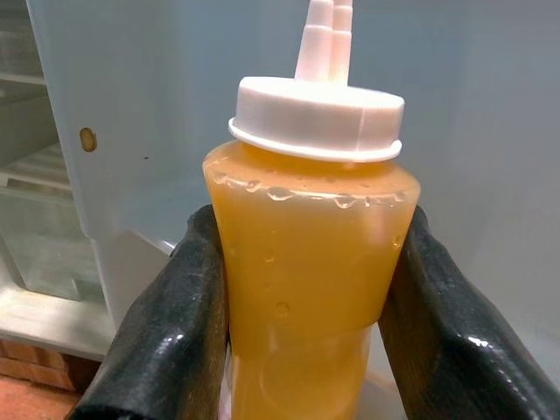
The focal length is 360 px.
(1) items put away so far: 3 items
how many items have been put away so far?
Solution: 3 items have been put away so far.
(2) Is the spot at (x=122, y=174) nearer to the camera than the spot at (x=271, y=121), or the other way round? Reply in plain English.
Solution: The spot at (x=271, y=121) is in front.
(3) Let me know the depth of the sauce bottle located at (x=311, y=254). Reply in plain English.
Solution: Somewhere near 64 millimetres.
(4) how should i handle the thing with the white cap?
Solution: keep it upright and grip it gently, since squeezing too hard could push the liquid out of the top.
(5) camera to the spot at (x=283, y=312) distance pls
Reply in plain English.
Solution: About 71 millimetres from the camera.
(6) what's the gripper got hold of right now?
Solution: it's holding a squeeze bottle filled with orange liquid.
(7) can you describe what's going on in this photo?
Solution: two dark gripper fingers are holding a squeeze bottle of orange liquid with a white cap in front of a pale, smooth surface. on the left there's a pale cabinet-like thing with see-through parts inside, and a bit of reddish floor shows at the bottom left.
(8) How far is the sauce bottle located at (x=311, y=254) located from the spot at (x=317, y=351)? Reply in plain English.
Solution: It comes to 26 millimetres.
